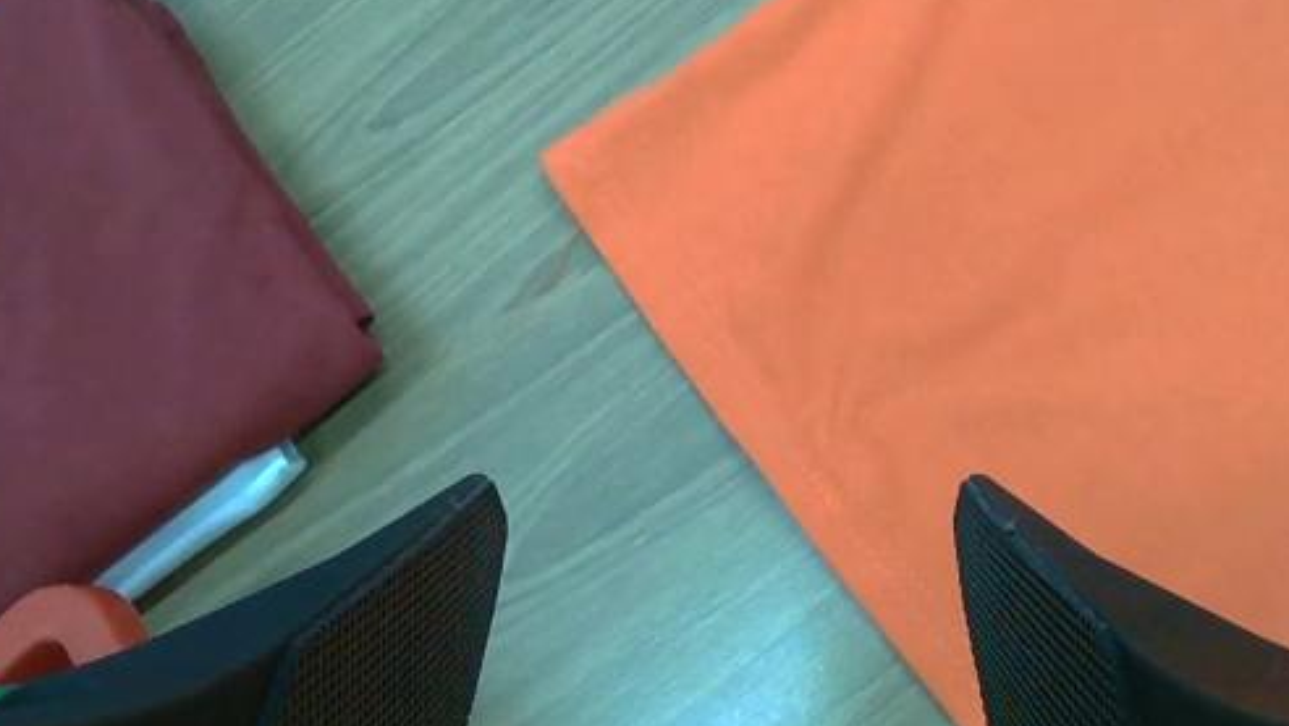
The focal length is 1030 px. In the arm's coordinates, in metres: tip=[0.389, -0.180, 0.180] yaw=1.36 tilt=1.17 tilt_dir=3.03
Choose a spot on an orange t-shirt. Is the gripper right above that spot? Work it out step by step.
Orange t-shirt: pixel (1146, 187)
Where the gripper would land: (863, 588)
Gap right in the image ≈ 0.089 m
Gap up in the image ≈ 0.117 m
Image right, in the arm's axes = (cos(yaw), sin(yaw)) = (cos(1.36), sin(1.36)) = (0.209, 0.978)
Image up, in the arm's axes = (-sin(yaw), cos(yaw)) = (-0.978, 0.209)
Move = gap right × image right + gap up × image up = 0.089 × (0.209, 0.978) + 0.117 × (-0.978, 0.209) = (-0.096, 0.111) m
Target = tip + move = (0.389, -0.180) + (-0.096, 0.111) = (0.293, -0.069) m
Distance to move = √((-0.096)² + 0.111²) = 0.147 m
Lined up (within 0.02 m)? 0.147 ≥ 0.02, so no
